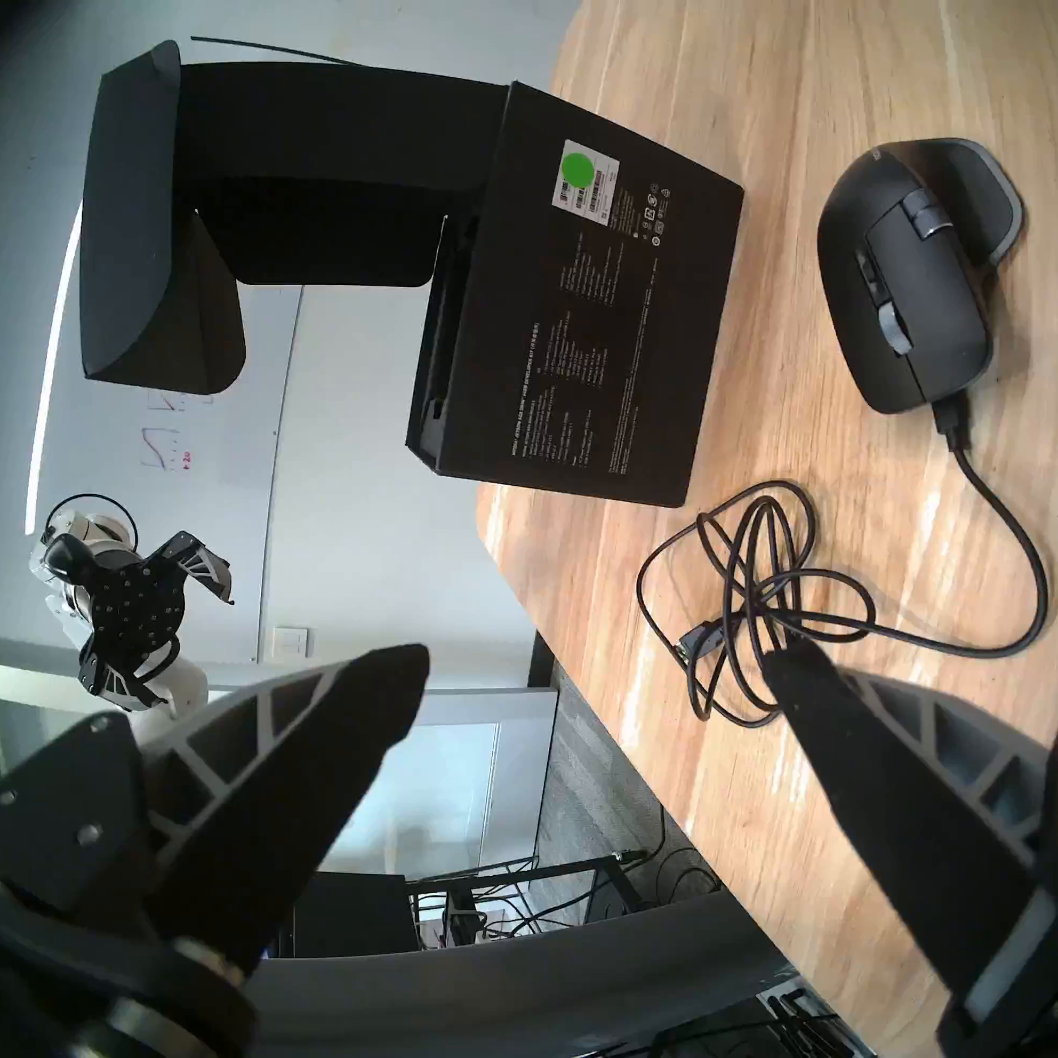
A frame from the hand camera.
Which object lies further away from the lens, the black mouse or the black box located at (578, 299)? black box
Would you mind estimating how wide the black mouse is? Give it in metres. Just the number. 0.065
